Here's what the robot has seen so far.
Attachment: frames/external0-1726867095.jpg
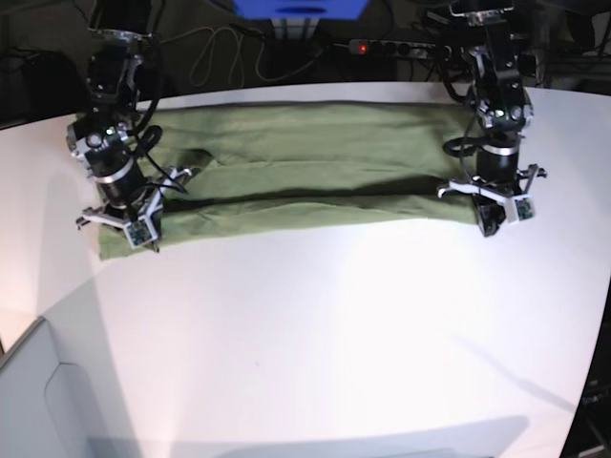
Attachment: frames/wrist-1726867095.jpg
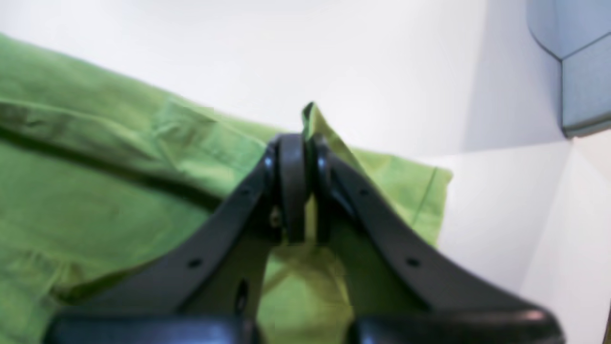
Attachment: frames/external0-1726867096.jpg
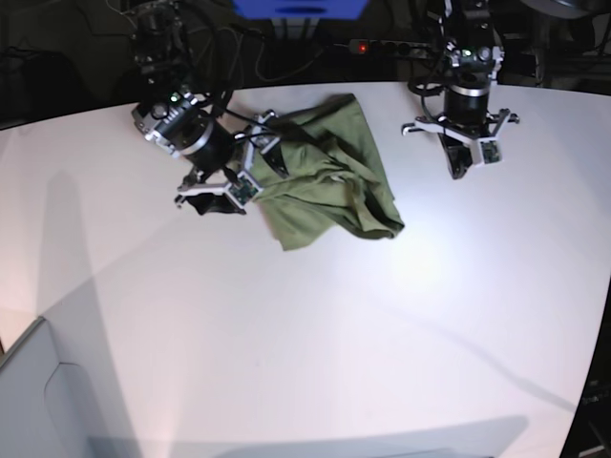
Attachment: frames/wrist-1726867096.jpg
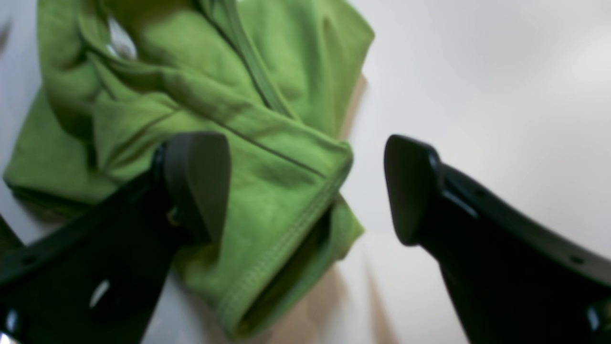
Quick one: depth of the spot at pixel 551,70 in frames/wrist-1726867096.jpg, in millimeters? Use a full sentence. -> The estimated depth of the spot at pixel 551,70 in frames/wrist-1726867096.jpg from the camera is 218 mm.
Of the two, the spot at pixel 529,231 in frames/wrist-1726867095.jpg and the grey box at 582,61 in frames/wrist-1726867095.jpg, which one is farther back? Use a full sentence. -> Of the spot at pixel 529,231 in frames/wrist-1726867095.jpg and the grey box at 582,61 in frames/wrist-1726867095.jpg, the more remote from the camera is the grey box at 582,61 in frames/wrist-1726867095.jpg.
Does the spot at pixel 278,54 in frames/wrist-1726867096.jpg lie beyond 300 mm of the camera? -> No
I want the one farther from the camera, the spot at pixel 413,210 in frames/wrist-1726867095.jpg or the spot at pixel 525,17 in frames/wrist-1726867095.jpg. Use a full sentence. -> Depth comparison of the spot at pixel 413,210 in frames/wrist-1726867095.jpg and the spot at pixel 525,17 in frames/wrist-1726867095.jpg: the farther is the spot at pixel 525,17 in frames/wrist-1726867095.jpg.
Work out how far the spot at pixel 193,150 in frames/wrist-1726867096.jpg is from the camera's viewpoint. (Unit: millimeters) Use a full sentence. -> The camera is separated from the spot at pixel 193,150 in frames/wrist-1726867096.jpg by 73 mm.
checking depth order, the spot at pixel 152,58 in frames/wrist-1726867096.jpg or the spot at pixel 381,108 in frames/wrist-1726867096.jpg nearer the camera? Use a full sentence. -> From the camera's viewpoint, the closer of the spot at pixel 152,58 in frames/wrist-1726867096.jpg and the spot at pixel 381,108 in frames/wrist-1726867096.jpg is the spot at pixel 152,58 in frames/wrist-1726867096.jpg.
